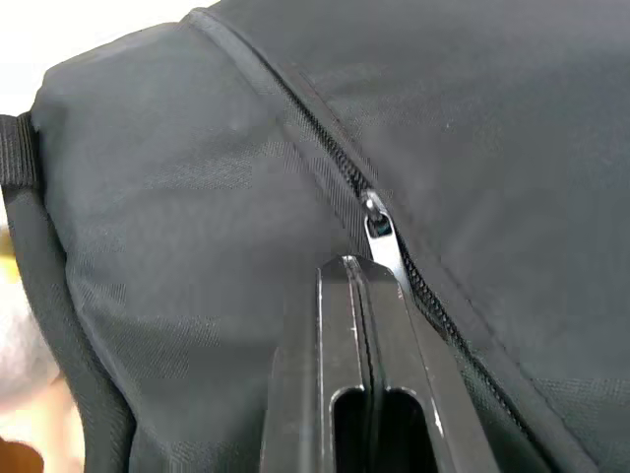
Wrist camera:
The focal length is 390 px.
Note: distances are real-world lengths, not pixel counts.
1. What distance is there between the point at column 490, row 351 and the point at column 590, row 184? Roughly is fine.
About 56 mm.
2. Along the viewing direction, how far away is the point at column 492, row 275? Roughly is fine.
Estimated at 94 mm.
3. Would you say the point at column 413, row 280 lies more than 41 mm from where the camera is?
yes
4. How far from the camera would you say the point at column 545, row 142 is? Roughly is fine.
Roughly 111 mm from the viewpoint.
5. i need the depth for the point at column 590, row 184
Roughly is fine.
The point at column 590, row 184 sits about 103 mm away.
